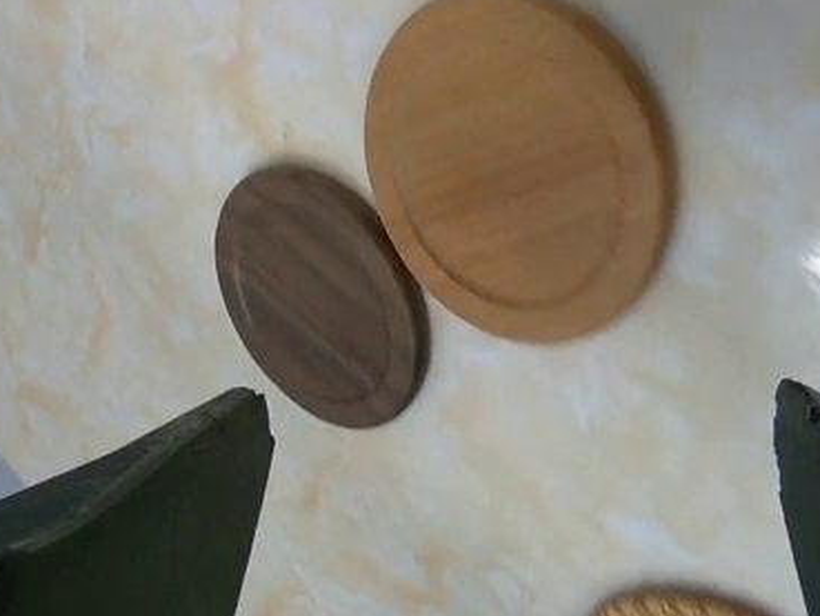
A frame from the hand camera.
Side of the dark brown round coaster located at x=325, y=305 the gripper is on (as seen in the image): right
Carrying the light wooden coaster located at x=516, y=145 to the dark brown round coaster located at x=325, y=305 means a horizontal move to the left in the frame.
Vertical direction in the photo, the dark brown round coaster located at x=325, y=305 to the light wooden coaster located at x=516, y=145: up.
